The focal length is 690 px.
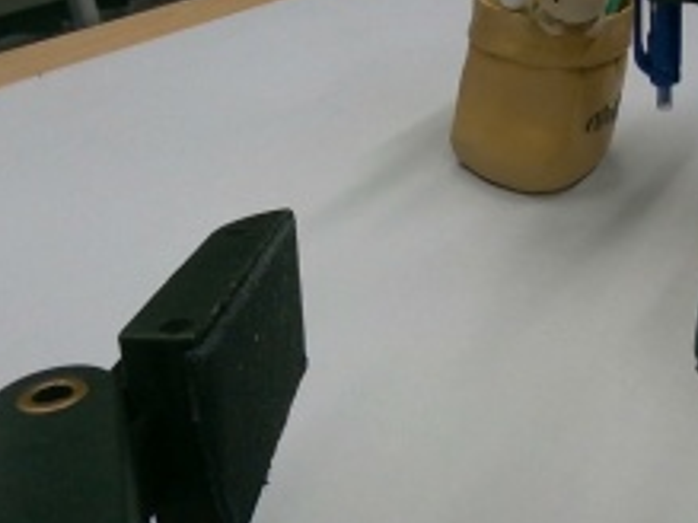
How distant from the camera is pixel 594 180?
32.2 centimetres

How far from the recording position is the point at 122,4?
7.904 feet

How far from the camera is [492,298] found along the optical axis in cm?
25.8

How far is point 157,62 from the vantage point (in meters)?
0.444

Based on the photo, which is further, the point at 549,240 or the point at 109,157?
the point at 109,157

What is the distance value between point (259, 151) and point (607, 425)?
0.219 m

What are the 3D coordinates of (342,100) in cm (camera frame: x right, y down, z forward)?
(-0.2, -9.0, 39.8)

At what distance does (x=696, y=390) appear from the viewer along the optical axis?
216 mm

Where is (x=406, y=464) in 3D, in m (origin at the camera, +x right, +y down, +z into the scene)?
(0.017, 0.060, 0.202)

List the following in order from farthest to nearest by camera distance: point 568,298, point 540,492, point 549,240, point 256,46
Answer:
1. point 256,46
2. point 549,240
3. point 568,298
4. point 540,492

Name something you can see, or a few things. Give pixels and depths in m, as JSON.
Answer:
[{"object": "tan pen holder", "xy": [540, 90], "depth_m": 0.285}]

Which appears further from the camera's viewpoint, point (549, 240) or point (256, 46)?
point (256, 46)

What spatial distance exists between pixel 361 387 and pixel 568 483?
2.86 inches

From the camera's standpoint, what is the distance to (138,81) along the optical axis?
1.384 ft

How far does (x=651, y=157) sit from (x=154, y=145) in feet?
0.815

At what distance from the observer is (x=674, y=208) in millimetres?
300

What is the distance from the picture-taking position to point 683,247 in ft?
0.910

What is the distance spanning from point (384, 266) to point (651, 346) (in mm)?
107
